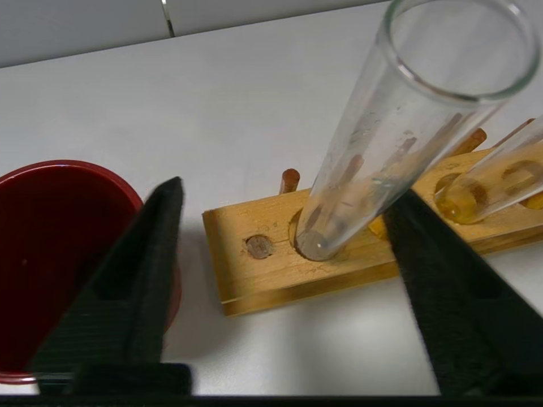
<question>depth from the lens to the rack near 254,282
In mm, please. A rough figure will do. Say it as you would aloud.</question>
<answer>one hundred thirty-one millimetres</answer>
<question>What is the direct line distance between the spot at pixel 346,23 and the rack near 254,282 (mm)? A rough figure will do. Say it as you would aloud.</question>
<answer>two hundred forty-six millimetres</answer>
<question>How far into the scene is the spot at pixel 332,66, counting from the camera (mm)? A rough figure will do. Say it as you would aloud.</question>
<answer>two hundred seventy-seven millimetres</answer>
